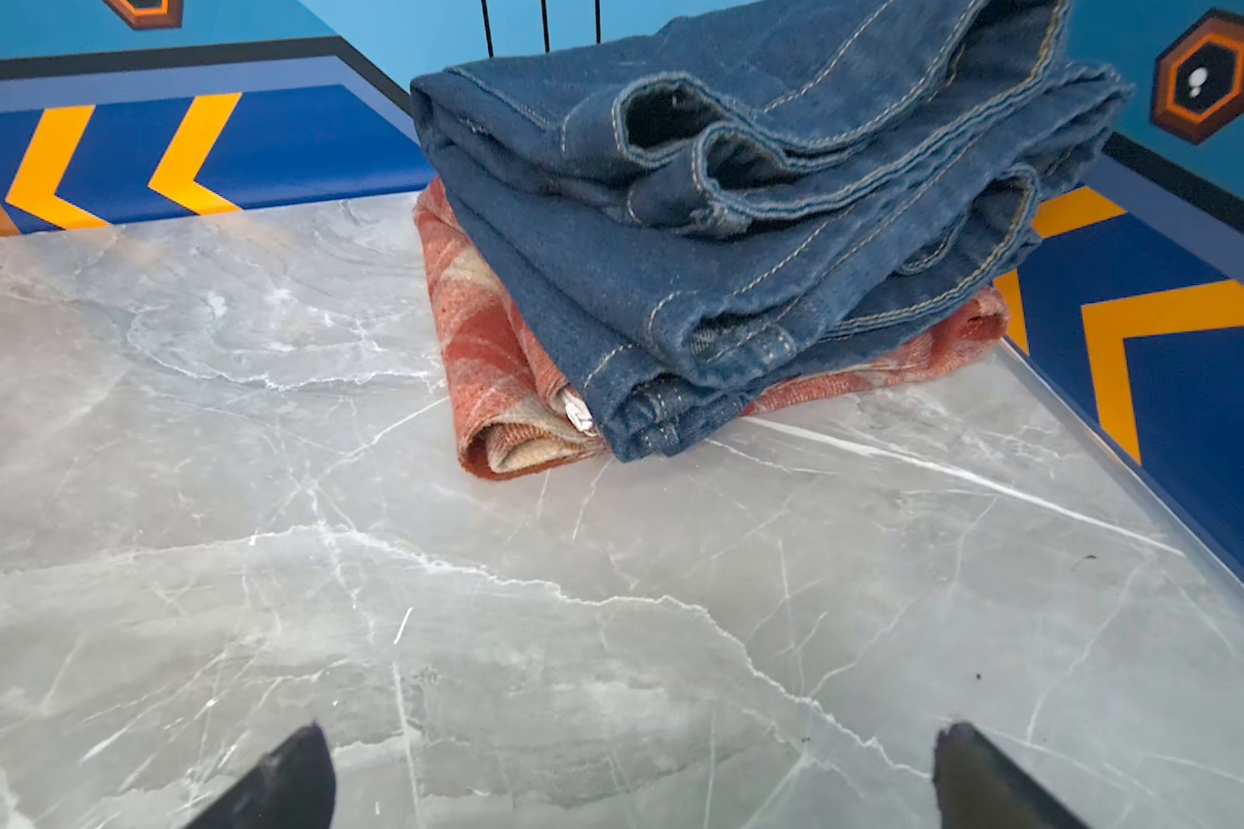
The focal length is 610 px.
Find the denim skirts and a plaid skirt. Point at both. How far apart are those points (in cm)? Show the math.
Denim skirts: at (732, 196), depth ≈ 17.9 cm
Plaid skirt: at (501, 383), depth ≈ 23.4 cm
Offset in the image plane ≈ 9.4 cm
Depth offset = 23.4 - 17.9 = 5.5 cm
Total distance = √(offset in the image plane² + depth offset²) = √(9.4² + 5.5²) = 10.9 cm
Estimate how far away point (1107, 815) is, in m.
0.166
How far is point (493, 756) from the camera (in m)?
0.175
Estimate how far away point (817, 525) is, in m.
0.228
